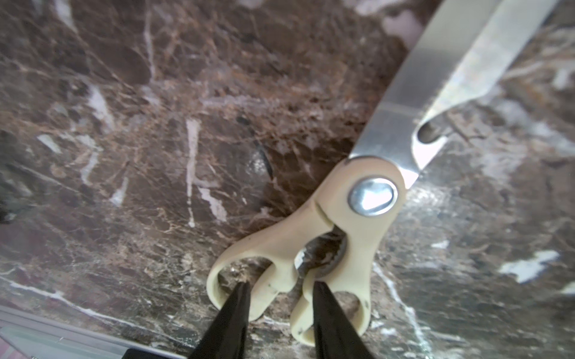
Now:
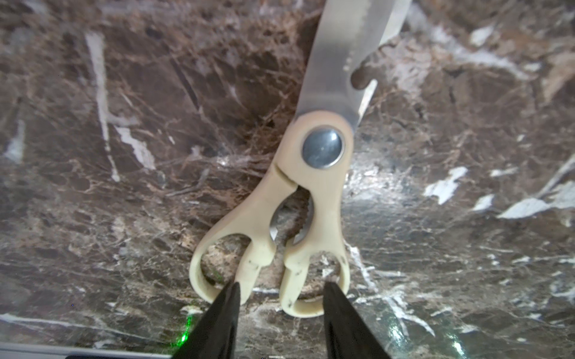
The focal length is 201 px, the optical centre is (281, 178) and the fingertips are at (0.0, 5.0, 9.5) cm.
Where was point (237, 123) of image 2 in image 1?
[306, 193]
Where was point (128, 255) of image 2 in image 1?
[191, 282]
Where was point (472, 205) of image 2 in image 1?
[560, 288]
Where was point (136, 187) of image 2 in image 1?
[207, 233]
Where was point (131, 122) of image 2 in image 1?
[211, 184]
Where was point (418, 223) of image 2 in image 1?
[488, 296]
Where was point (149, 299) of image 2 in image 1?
[202, 318]
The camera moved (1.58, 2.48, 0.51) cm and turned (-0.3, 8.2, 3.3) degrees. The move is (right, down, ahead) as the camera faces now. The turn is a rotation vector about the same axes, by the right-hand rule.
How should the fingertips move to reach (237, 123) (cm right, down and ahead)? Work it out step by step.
In image 1: (306, 193)
Lens distortion: small
With the camera's turn undone = (306, 193) rotated by (0.3, -8.2, -3.3) degrees = (278, 191)
Disparity in y = 191 − 123 = 68 px
Pixels from centre = 191 − 178 = 13 px
Depth = (focal length × move down − pixels from centre × move ahead) ÷ disparity = (201 × 2.48 − 13 × 0.51) ÷ 68 = (498.48 − 6.63) ÷ 68 = 491.85 ÷ 68 = 7.2 cm
Right of the camera ≈ -1.6 cm
Down from the camera ≈ -1.8 cm
From the fingertips = (right, down, depth) − fingertips = (-1.6, -1.8, 7.2) − (0.0, 5.0, 9.5) = (-1.6, -6.8, -2.3) cm
Is that point where the fingertips would close? no
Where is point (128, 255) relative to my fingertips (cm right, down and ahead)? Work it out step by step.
In image 1: (191, 282)
Lens distortion: small
With the camera's turn undone = (191, 282) rotated by (0.3, -8.2, -3.3) degrees = (161, 295)
Disparity in y = 295 − 255 = 40 px
Pixels from centre = 295 − 178 = 117 px
Depth = (focal length × move down − pixels from centre × move ahead) ÷ disparity = (201 × 2.48 − 117 × 0.51) ÷ 40 = (498.48 − 59.67) ÷ 40 = 438.81 ÷ 40 = 11.0 cm
Right of the camera ≈ -8.4 cm
Down from the camera ≈ 3.9 cm
From the fingertips = (right, down, depth) − fingertips = (-8.4, 3.9, 11.0) − (0.0, 5.0, 9.5) = (-8.4, -1.1, 1.5) cm
Is that point where the fingertips would close? no
